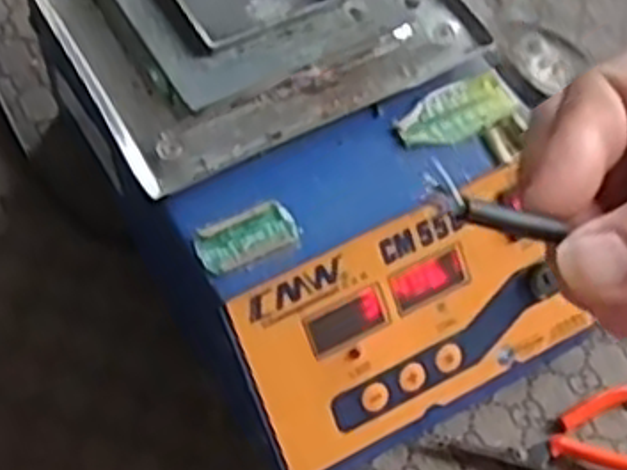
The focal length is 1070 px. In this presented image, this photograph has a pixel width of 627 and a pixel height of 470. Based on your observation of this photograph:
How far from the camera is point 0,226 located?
471mm

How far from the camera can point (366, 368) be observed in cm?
38.5

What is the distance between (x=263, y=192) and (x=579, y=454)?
0.541 feet

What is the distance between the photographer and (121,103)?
1.266 feet

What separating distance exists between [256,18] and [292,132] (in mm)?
47

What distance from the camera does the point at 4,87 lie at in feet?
1.652

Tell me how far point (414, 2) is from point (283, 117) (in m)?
0.076

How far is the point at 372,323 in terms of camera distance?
0.384 m

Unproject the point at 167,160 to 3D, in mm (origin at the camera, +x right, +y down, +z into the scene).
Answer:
(-51, -26, 375)

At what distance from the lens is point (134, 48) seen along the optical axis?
401 mm

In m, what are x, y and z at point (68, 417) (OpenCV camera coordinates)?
(-0.096, 0.072, 0.422)

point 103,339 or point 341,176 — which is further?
point 103,339

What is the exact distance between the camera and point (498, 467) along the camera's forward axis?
0.421 m

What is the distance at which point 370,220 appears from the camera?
0.377 metres

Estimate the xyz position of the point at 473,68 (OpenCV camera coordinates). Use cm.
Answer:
(6.1, -6.4, 40.8)

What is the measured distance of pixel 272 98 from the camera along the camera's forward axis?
0.388 m

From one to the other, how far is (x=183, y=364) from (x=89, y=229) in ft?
0.258

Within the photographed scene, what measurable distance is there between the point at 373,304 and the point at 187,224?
0.073 metres

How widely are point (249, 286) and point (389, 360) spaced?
0.208ft
